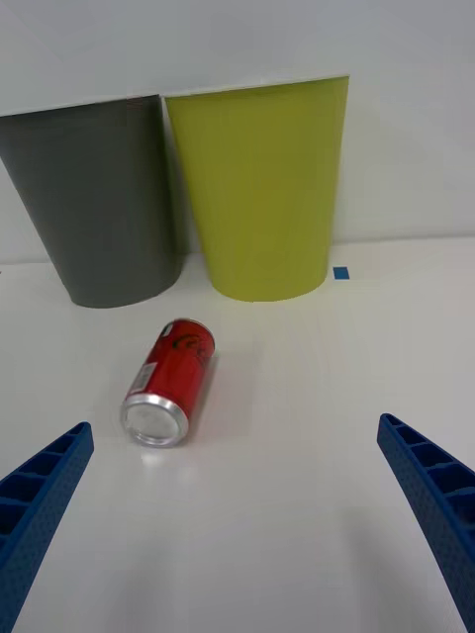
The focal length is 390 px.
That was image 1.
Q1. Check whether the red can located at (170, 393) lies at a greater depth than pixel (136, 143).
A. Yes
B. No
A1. B.

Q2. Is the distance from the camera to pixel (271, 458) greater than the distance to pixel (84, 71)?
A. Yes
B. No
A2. B.

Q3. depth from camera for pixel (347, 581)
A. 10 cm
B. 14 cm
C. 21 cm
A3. C.

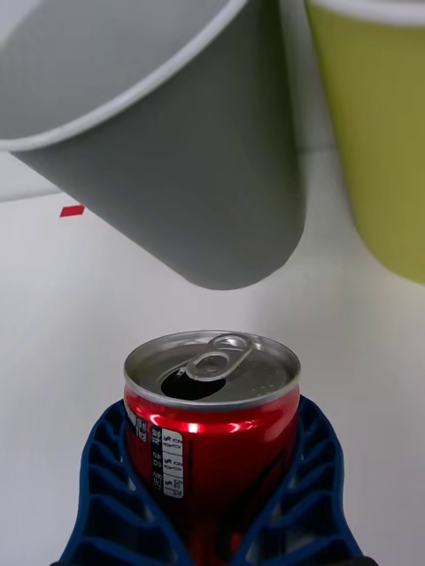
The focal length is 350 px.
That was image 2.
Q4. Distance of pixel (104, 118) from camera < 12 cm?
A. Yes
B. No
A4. B.

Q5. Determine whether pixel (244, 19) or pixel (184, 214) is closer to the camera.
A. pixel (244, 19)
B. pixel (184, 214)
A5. A.

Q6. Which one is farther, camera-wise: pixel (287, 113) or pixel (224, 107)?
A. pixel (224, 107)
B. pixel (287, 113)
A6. B.

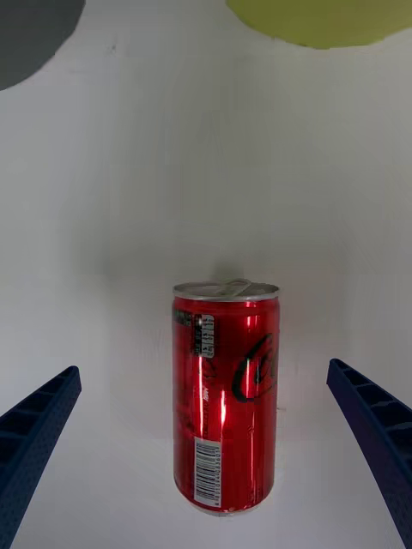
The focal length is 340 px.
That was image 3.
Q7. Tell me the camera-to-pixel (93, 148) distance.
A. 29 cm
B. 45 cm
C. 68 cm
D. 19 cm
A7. D.

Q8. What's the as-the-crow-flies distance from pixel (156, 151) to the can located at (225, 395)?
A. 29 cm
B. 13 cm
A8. B.

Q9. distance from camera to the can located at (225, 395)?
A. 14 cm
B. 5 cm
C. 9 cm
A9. A.

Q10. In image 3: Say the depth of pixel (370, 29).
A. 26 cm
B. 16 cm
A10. B.

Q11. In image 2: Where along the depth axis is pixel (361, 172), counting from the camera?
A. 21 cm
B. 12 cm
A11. A.

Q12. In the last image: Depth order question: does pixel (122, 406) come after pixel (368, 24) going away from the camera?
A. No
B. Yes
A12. B.

